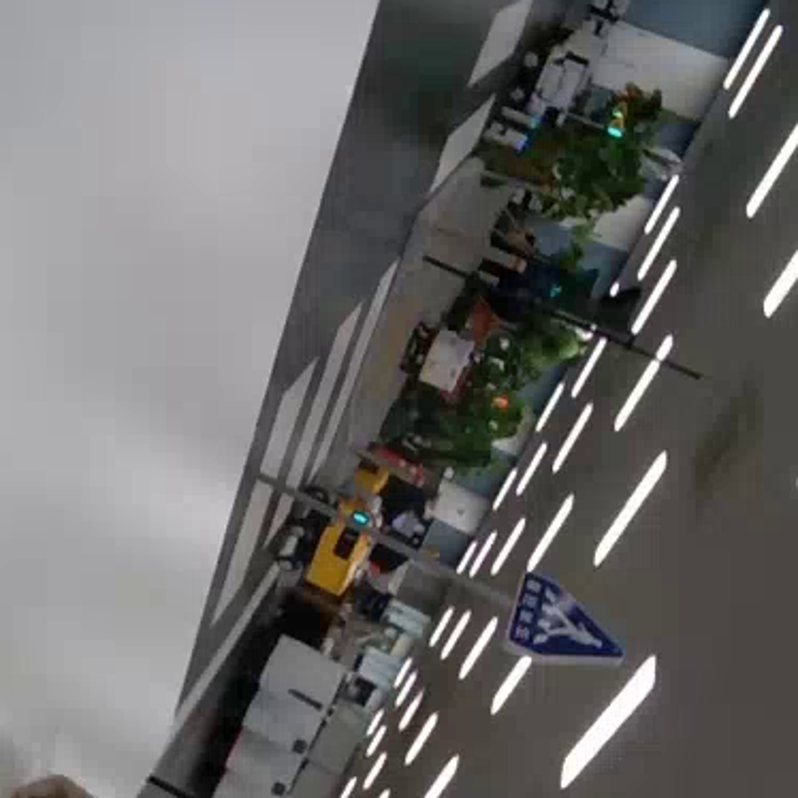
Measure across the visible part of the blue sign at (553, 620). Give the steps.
Actual span ~ 48.0 cm
Edges: (514, 608), (618, 642)
Span in pixels = sqrt((618 - 514)**2 + (642 - 608)**2) = 109 px
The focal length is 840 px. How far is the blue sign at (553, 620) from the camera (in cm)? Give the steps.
Distance = focal length * actual span / span in pixels = 840 * 48.0 / 109 = 369.9 cm
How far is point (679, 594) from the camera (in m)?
5.28
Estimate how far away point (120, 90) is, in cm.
30.8
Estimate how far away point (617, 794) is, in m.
4.80
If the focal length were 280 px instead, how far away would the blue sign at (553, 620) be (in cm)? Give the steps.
Distance = focal length * actual span / span in pixels = 280 * 48.0 / 109 = 123.3 cm
